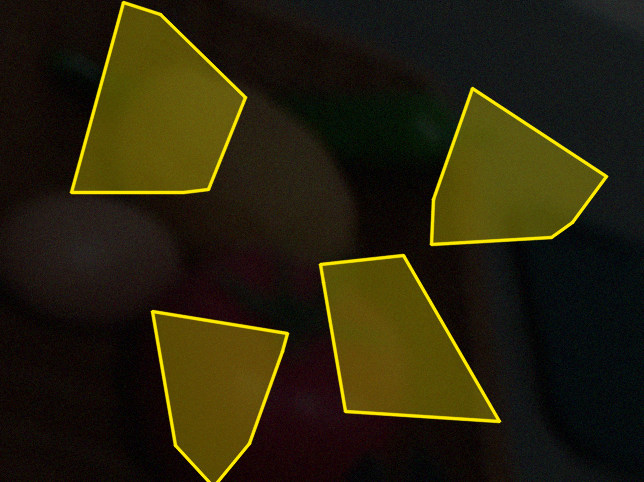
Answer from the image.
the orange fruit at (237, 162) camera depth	15 inches.
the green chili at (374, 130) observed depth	18 inches.
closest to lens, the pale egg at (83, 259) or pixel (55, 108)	The pale egg at (83, 259).
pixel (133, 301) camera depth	15 inches.
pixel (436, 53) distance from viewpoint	26 inches.
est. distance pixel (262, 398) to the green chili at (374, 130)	7 inches.
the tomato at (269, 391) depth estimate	12 inches.
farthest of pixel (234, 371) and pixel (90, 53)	Pixel (90, 53).
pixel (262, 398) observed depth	12 inches.
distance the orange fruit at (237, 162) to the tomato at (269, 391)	4 inches.
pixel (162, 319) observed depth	13 inches.
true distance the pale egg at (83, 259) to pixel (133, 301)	1 inch.
